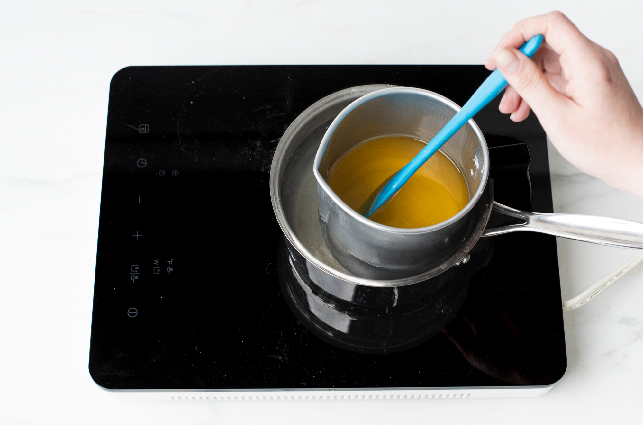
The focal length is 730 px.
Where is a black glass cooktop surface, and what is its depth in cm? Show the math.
Pixel: (234, 236)
Edge pixels: (102, 210), (558, 290)
Size in the image = √((558 - 102)² + (290 - 210)²) = 463 px
True size ≈ 33.3 cm
Distance = focal length · true size / size in the image = 730 · 33.3 / 463 = 52.5 cm
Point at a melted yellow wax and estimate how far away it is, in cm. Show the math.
Pixel: (412, 196)
Edge pixels: (334, 166), (468, 200)
Size in the image = √((468 - 334)² + (200 - 166)²) = 138 px
True size ≈ 9.5 cm
Distance = focal length · true size / size in the image = 730 · 9.5 / 138 = 50.3 cm
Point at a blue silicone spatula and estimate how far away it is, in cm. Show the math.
Pixel: (443, 133)
Edge pixels: (362, 214), (541, 37)
Size in the image = √((541 - 362)² + (214 - 37)²) = 252 px
True size ≈ 15.3 cm
Distance = focal length · true size / size in the image = 730 · 15.3 / 252 = 44.3 cm
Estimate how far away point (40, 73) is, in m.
0.600
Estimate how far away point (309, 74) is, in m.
0.568
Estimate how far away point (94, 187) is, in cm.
57.0
